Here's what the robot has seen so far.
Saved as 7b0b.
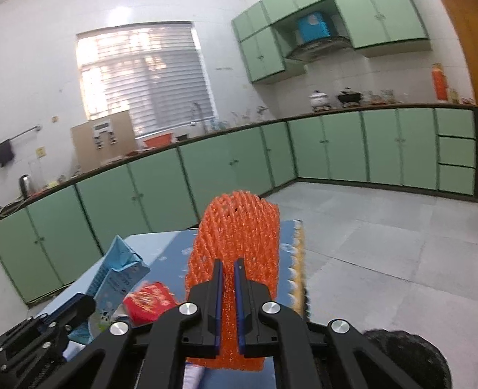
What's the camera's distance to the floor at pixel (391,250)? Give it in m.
1.02 m
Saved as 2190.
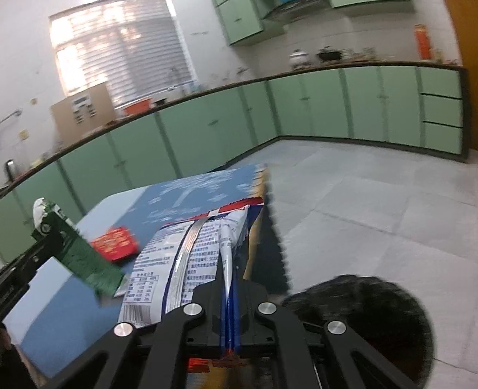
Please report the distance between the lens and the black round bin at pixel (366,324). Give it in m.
0.36 m
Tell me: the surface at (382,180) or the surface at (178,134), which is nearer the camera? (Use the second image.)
the surface at (382,180)
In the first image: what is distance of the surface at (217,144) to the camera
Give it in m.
2.00 m
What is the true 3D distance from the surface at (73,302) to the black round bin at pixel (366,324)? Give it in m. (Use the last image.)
0.56 m
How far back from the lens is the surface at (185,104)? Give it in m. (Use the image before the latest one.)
2.34 m
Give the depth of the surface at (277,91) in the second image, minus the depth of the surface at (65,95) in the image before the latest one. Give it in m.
0.83 m
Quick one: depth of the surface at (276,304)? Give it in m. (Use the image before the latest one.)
0.08 m
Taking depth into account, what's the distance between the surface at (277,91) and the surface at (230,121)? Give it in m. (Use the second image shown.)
0.71 m
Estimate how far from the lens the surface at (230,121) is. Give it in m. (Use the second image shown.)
2.16 m
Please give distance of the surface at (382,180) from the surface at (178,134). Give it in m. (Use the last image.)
1.64 m
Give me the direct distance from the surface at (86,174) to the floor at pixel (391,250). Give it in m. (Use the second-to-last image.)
2.06 m
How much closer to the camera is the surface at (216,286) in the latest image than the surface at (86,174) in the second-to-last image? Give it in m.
1.27 m
